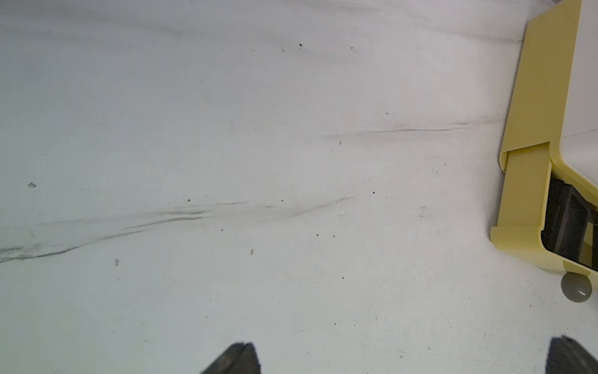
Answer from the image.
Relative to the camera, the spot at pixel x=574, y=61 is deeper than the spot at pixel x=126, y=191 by 4.0cm.
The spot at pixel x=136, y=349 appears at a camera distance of 23.6cm.
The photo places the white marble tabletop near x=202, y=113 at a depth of 25.2cm.
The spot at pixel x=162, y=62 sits 24.7cm from the camera.
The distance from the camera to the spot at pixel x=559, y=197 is 29.5cm.
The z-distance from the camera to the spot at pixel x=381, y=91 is 29.2cm.
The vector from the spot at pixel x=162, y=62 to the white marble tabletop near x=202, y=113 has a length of 3.8cm.
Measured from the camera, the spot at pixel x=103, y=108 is 23.8cm away.
